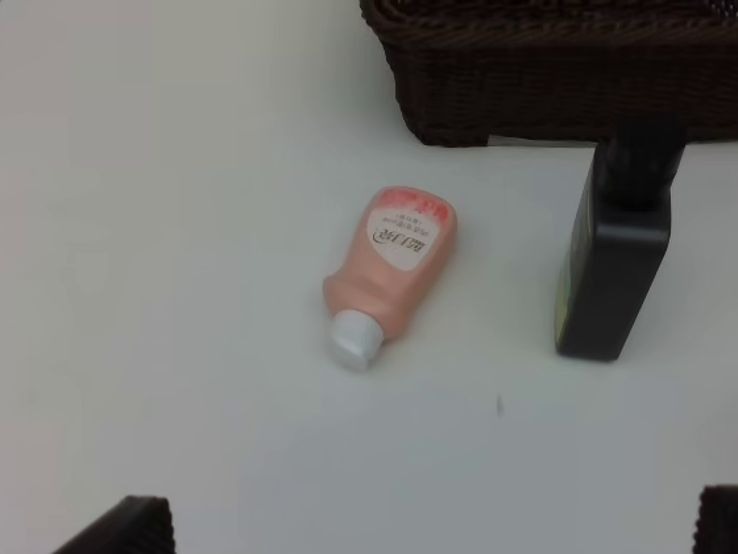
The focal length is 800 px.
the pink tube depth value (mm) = 427
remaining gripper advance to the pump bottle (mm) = 236
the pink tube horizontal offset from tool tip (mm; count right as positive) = -13
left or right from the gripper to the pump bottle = right
